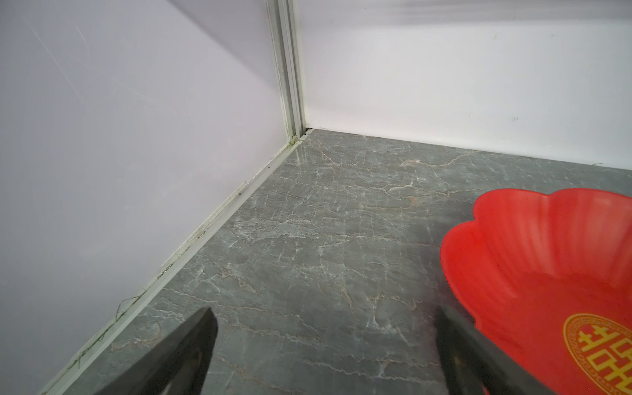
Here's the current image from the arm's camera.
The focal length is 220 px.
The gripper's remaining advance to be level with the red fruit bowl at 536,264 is 9.5 cm.
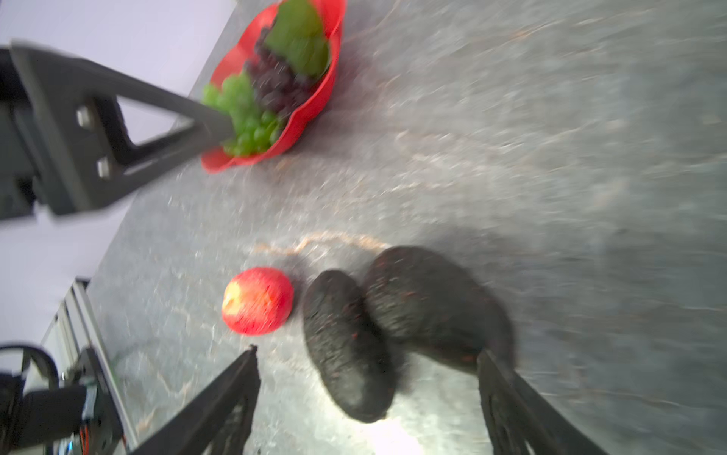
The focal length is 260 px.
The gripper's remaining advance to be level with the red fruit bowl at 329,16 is 31.0 cm.
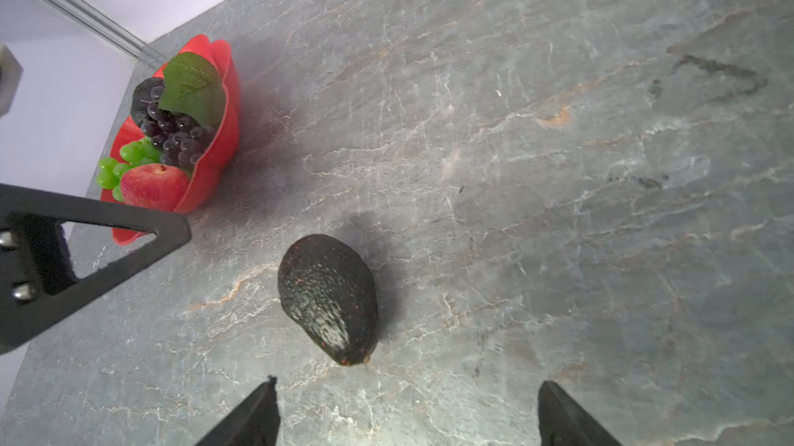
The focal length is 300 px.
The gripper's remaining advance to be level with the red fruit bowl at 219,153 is 25.5 cm.
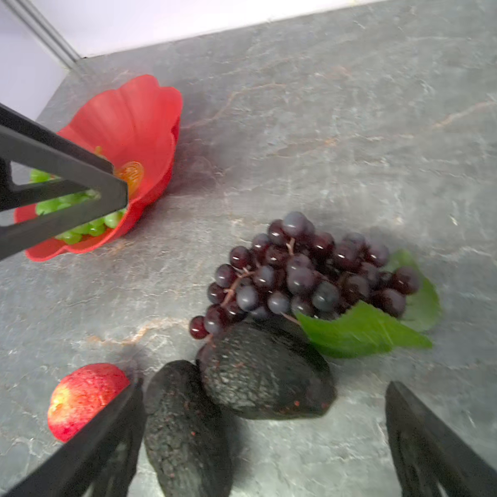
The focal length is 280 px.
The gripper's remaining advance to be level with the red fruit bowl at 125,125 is 37.6 cm.
